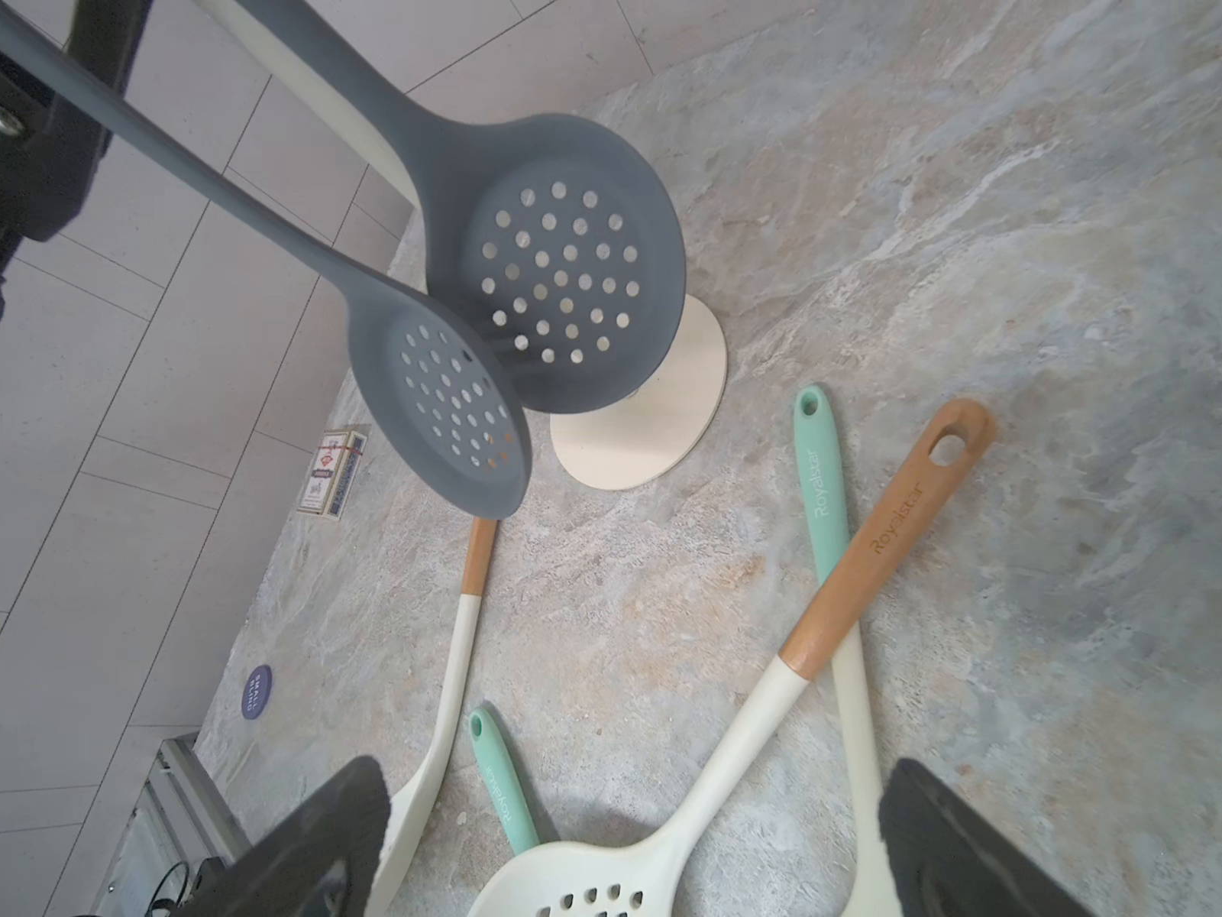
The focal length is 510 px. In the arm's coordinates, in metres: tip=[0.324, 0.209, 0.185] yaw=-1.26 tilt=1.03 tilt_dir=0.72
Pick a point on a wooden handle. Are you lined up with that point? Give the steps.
Wooden handle: at (871, 547)
Going straight down, the gripper lands at: (844, 763)
Error right in the image: about 0.030 m
Error up in the image: about 0.075 m
Image right, in the arm's axes = (cos(yaw), sin(yaw)) = (cos(-1.26), sin(-1.26)) = (0.306, -0.952)
Image up, in the arm's axes = (-sin(yaw), cos(yaw)) = (0.952, 0.306)
Move = error right * image right + error up * image up = 0.030 * (0.306, -0.952) + 0.075 * (0.952, 0.306) = (0.081, -0.006) m
Target = tip + move = (0.324, 0.209) + (0.081, -0.006) = (0.405, 0.203) m
Distance to move = sqrt(0.081^2 + (-0.006)^2) = 0.081 m
Lined up (within 0.02 m)? 0.081 >= 0.02, so no
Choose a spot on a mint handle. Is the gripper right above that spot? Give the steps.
Mint handle: at (819, 476)
Going straight down, the gripper lands at: (844, 763)
Error right in the image: about 0.009 m (as if seen from straight overhead; perspective puts the point's pixel left of the landing spot)
Error up in the image: about 0.121 m
Image right, in the arm's axes = (cos(yaw), sin(yaw)) = (cos(-1.26), sin(-1.26)) = (0.306, -0.952)
Image up, in the arm's axes = (-sin(yaw), cos(yaw)) = (0.952, 0.306)
Move = error right * image right + error up * image up = 0.009 * (0.306, -0.952) + 0.121 * (0.952, 0.306) = (0.118, 0.028) m
Target = tip + move = (0.324, 0.209) + (0.118, 0.028) = (0.442, 0.237) m
Distance to move = sqrt(0.118^2 + 0.028^2) = 0.121 m
Lined up (within 0.02 m)? 0.121 >= 0.02, so no
